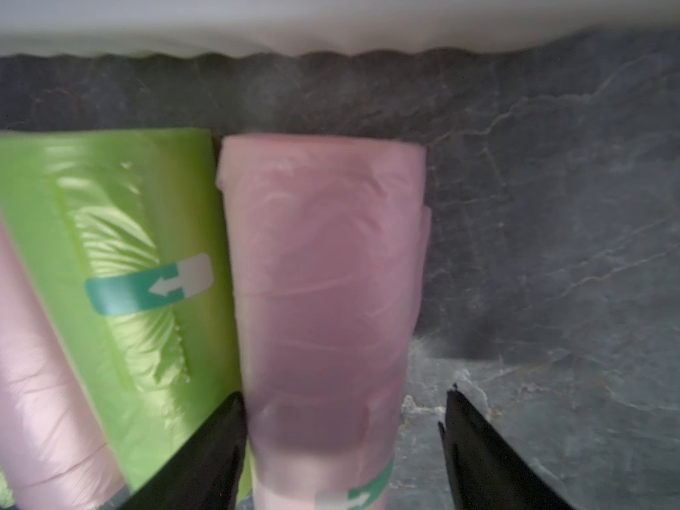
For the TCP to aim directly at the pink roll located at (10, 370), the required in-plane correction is 10.0 cm left and 1.9 cm up.
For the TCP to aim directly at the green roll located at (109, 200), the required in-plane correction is 5.3 cm left and 6.8 cm up.
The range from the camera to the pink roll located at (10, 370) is 8.6 cm.
